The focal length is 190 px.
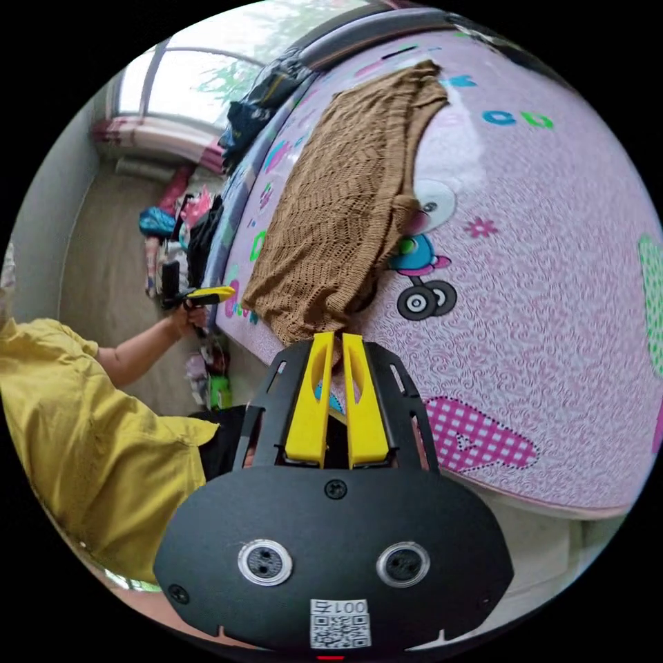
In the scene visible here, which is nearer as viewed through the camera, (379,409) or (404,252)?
(379,409)

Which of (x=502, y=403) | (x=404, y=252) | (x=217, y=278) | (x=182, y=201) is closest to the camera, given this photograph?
(x=502, y=403)

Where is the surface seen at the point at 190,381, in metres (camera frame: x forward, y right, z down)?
(2.574, -2.281, 0.694)

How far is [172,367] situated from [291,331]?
3409mm

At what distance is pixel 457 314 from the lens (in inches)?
5.70

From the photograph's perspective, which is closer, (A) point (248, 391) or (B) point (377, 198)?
(B) point (377, 198)

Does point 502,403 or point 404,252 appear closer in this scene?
point 502,403

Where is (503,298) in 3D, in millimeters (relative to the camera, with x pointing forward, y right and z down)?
(116, 135, -32)

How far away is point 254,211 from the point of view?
56.9 centimetres

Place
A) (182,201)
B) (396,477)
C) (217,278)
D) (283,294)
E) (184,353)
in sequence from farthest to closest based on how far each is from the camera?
1. (184,353)
2. (182,201)
3. (217,278)
4. (283,294)
5. (396,477)

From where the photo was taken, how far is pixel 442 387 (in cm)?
14.9

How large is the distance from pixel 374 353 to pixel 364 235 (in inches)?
6.45

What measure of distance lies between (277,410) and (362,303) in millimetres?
169

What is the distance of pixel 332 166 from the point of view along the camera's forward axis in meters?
0.243

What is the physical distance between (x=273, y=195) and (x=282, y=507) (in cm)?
64.8

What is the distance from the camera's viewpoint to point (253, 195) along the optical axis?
0.624 metres

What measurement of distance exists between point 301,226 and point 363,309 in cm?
18.4

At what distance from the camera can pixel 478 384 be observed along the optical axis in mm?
128

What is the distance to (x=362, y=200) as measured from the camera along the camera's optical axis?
204 mm

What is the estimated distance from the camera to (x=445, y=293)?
15.3cm

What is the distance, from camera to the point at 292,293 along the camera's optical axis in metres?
0.290

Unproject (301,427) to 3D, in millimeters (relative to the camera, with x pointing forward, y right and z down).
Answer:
(67, -12, 33)

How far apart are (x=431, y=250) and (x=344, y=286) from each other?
98 millimetres
